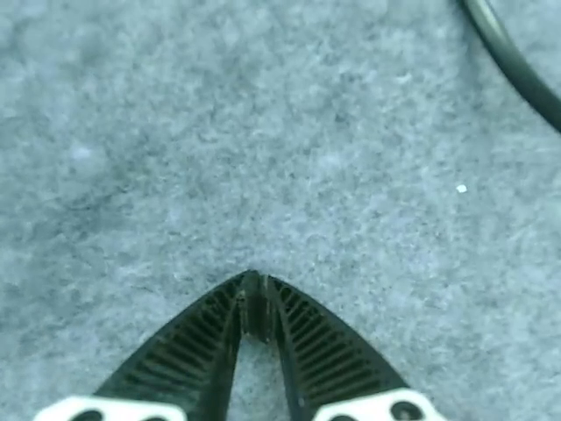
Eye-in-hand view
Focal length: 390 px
What's the depth of the point at (74, 189) in this frame, in inches? About 5.6 inches
I need to know if the point at (118, 309) is closer than 3 inches to the camera. No
In three-dimensional space, how far apart are the point at (326, 252) and the point at (118, 309), in inches? About 3.1 inches
Give the depth of the point at (239, 246) relative to the camera. (Unit: inches) About 5.7 inches
Range to the point at (306, 124), in inches? About 5.5 inches
Quick one: depth of the point at (181, 221), in inches? About 5.6 inches
Need depth of the point at (326, 252) from the camera. (Unit: inches) About 5.7 inches
